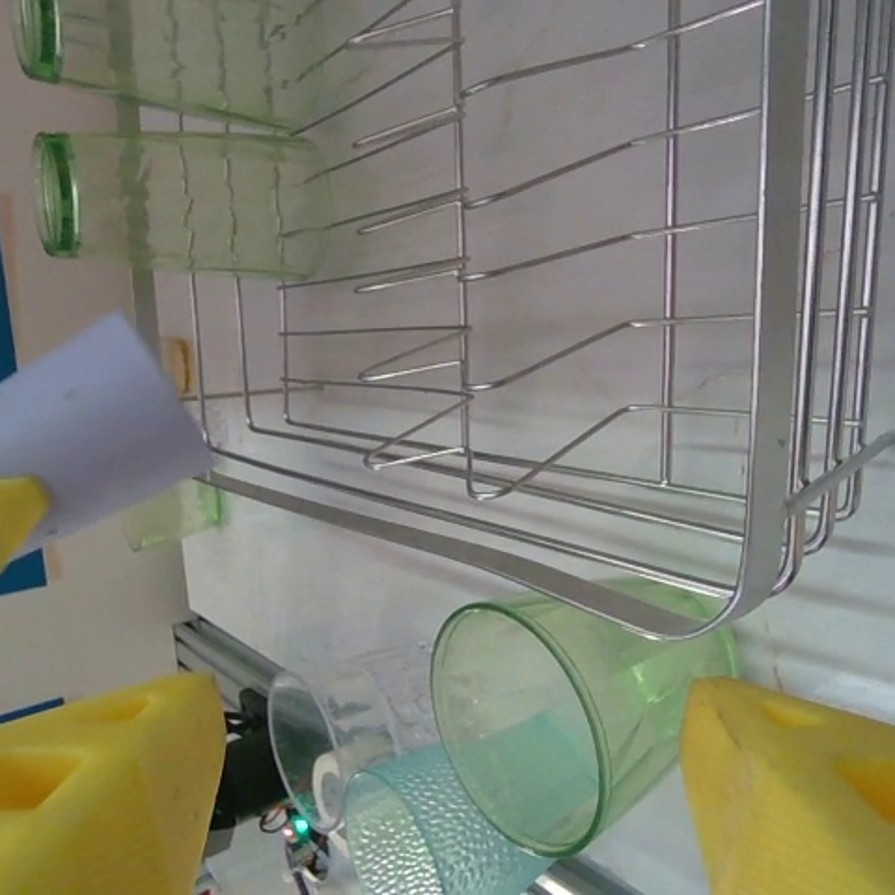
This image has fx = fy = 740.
### which way from the dish rack at pixel (679, 172) are the jaws in the image, right or left?
Left

### Looking at this image, would you say the green cup at pixel (560, 707) sits within 300 mm of the gripper's fingertips in a direct line?
Yes

### If the gripper moves 400 mm forward, will its fingertips undershoot the dish rack at pixel (679, 172)?
No

### Relative to where the dish rack at pixel (679, 172) is in the frame, is the green cup at pixel (560, 707) up or down?
Down

